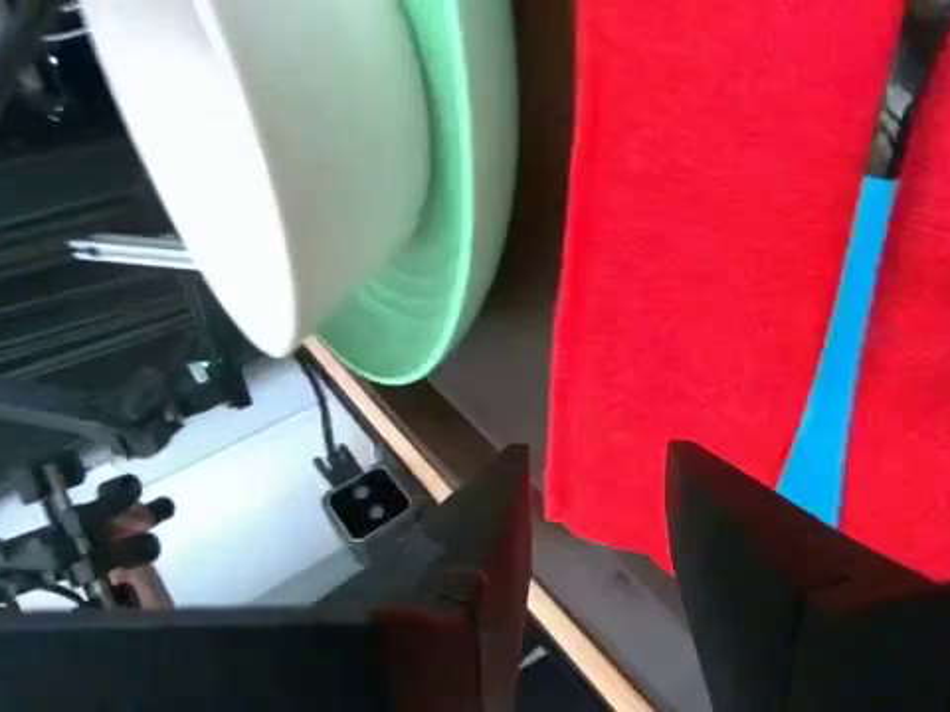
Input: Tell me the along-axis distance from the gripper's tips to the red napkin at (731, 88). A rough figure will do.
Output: 0.03 metres
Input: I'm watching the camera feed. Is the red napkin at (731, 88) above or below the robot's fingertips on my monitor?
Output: Above
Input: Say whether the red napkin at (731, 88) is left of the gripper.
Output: No
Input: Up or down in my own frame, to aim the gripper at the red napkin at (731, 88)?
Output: Up
